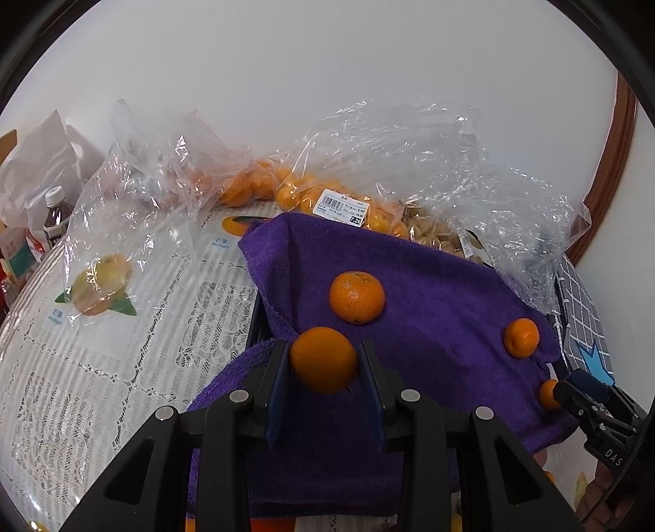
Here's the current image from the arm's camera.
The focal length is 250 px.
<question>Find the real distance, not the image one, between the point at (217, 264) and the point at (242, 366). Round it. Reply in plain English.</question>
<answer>They're about 12 centimetres apart.</answer>
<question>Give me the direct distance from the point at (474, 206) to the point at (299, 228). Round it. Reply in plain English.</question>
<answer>approx 24 centimetres</answer>
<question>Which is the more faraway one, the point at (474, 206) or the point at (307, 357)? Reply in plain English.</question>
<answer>The point at (474, 206) is farther.</answer>
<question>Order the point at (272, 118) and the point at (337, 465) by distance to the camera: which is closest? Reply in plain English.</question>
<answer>The point at (337, 465) is nearer the lens.</answer>
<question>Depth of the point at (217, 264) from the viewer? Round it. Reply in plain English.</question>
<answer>I'd say 20 centimetres.</answer>
